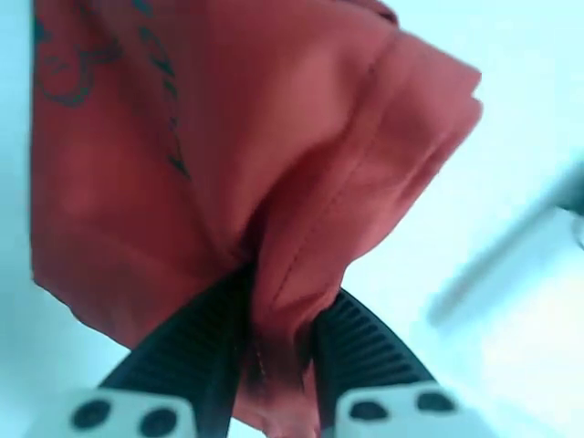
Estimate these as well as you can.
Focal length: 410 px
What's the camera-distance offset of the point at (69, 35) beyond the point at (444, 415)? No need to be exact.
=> The point at (69, 35) is more remote from the camera than the point at (444, 415) by 92 millimetres.
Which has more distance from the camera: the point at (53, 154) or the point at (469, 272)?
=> Looking at the point at (469, 272) and the point at (53, 154), the one further back is the point at (469, 272).
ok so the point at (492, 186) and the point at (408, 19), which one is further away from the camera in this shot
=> Checking the point at (492, 186) against the point at (408, 19), the farther from the camera turns out to be the point at (492, 186).
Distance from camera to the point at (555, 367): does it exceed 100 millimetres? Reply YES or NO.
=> YES
